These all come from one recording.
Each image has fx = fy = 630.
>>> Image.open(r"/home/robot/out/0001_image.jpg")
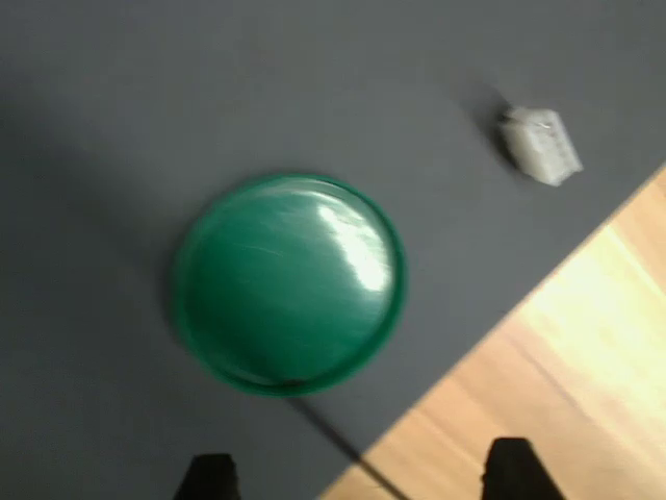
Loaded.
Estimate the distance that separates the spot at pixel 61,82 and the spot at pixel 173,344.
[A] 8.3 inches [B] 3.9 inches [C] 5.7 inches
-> B
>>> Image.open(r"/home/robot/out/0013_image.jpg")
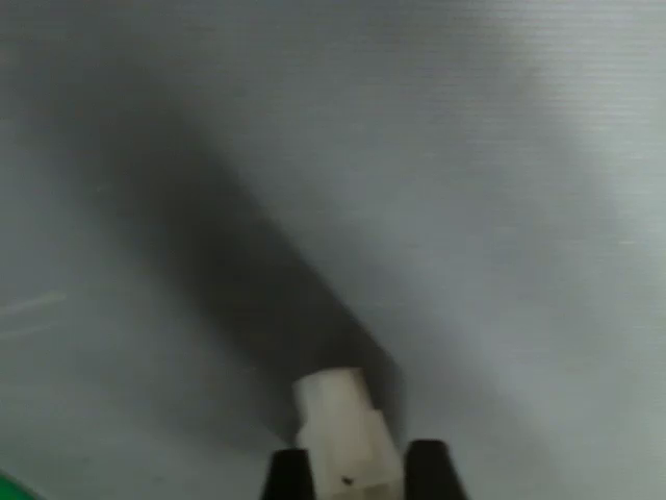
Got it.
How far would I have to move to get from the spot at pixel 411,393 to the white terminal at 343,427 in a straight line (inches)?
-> 0.6 inches
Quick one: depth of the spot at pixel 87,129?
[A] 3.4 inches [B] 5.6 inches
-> A
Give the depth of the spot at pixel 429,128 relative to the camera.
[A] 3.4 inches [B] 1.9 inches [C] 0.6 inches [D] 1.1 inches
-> A
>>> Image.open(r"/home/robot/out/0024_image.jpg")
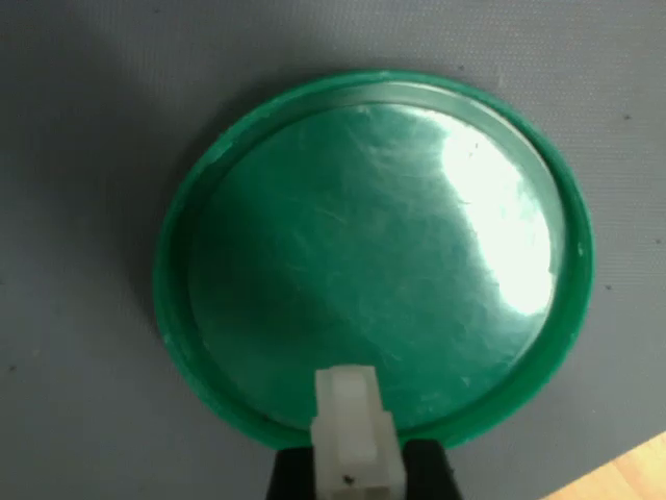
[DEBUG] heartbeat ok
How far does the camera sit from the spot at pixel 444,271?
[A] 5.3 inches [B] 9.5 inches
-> A
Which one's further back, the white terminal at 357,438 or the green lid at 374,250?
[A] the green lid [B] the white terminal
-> A
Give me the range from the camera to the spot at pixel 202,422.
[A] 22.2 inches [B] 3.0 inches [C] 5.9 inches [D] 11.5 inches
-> C
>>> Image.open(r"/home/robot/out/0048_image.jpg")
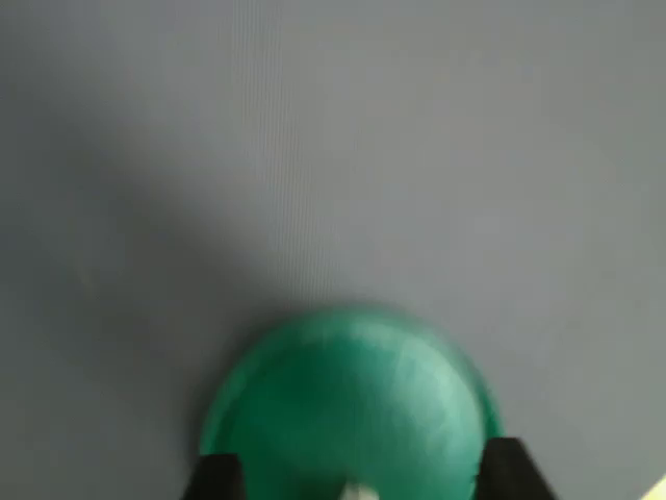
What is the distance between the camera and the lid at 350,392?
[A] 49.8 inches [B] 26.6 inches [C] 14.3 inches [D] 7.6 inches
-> D
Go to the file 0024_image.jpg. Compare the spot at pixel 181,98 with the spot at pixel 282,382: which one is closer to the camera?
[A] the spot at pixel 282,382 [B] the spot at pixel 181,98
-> B
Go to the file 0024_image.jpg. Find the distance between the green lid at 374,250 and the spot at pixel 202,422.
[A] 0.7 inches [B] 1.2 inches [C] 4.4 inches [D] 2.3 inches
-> D
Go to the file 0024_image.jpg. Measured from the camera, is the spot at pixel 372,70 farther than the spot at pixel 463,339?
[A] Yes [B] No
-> B
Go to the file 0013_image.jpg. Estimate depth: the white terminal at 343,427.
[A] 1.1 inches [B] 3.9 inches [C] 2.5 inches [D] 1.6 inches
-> B
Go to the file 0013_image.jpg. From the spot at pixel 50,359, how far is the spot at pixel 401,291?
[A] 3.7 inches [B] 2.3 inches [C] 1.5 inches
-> B
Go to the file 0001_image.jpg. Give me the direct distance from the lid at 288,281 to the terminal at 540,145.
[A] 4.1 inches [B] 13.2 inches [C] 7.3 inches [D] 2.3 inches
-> A
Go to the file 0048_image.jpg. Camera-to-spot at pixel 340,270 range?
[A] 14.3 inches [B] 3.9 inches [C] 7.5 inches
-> C
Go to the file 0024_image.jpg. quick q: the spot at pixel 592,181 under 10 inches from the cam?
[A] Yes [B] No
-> A
